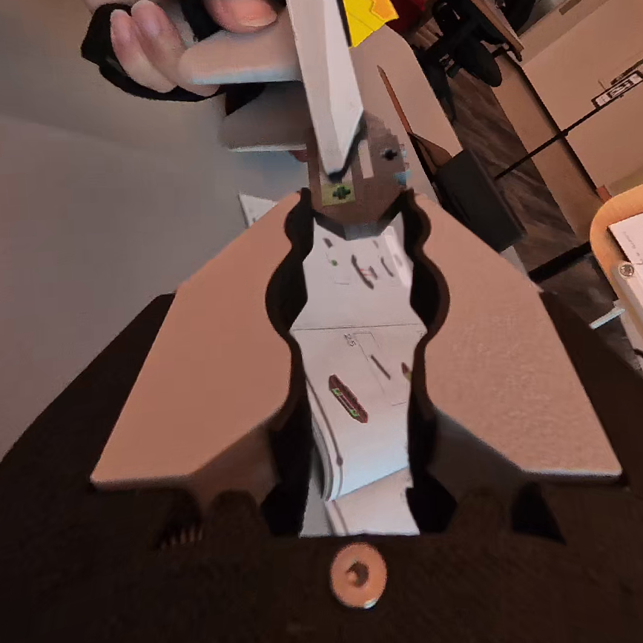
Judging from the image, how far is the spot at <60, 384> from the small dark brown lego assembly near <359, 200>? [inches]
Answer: It's about 5.8in.
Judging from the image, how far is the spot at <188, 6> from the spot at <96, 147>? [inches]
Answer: It's about 5.2in.
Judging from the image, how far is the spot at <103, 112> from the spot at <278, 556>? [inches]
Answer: It's about 11.4in.
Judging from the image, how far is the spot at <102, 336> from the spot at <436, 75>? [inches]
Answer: It's about 99.5in.
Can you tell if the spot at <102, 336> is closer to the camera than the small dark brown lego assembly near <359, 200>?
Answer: no
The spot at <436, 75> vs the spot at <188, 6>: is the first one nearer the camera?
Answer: no
